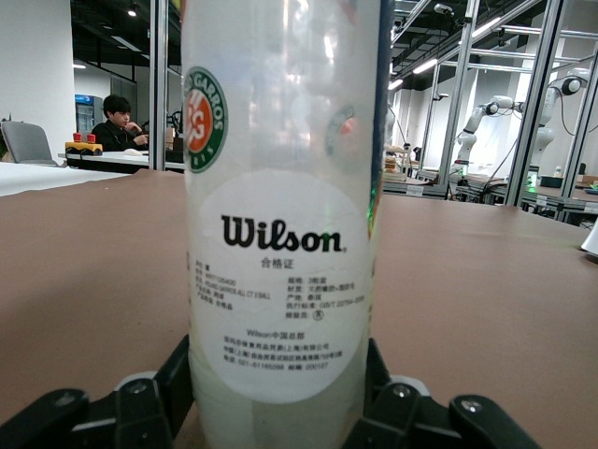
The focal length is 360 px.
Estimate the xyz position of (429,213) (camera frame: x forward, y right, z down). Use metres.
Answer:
(0.882, 0.311, -0.036)

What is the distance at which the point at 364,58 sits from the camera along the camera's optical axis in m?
0.095

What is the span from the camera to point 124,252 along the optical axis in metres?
0.387

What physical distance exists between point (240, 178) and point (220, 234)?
1.7 centimetres

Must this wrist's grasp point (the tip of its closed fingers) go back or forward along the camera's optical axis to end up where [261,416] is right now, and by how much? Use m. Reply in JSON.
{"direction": "back", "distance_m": 0.058}

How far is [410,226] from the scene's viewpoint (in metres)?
0.691

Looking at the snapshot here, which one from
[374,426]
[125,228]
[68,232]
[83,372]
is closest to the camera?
[374,426]

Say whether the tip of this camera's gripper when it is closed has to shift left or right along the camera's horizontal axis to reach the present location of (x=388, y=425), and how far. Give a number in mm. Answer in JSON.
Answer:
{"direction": "right", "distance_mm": 33}

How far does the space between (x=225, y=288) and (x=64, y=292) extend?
242 millimetres

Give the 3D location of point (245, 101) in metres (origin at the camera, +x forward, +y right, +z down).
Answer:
(0.091, -0.014, -0.032)

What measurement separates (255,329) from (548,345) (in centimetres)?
26.6

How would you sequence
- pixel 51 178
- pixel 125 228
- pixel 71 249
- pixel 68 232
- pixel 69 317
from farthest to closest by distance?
pixel 51 178 > pixel 125 228 > pixel 68 232 > pixel 71 249 > pixel 69 317

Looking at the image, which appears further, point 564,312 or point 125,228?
point 125,228

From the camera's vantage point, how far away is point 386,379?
0.403 feet

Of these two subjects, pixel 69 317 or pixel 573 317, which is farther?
pixel 573 317

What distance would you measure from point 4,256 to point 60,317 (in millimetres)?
156

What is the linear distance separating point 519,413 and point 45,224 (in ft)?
1.734

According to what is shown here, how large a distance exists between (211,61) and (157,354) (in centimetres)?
17.8

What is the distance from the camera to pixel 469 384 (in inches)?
8.34

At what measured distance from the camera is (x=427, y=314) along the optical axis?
30.4cm

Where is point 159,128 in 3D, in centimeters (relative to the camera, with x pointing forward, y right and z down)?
(115.2, -45.5, -31.9)

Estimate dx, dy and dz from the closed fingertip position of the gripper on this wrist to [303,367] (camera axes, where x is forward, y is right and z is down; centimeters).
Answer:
(-6.0, 1.1, -2.2)

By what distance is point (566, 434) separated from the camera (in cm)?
17.9

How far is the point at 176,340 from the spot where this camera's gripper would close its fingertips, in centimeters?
9.5

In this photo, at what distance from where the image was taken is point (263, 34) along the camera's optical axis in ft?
0.287

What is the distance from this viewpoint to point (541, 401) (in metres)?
0.202
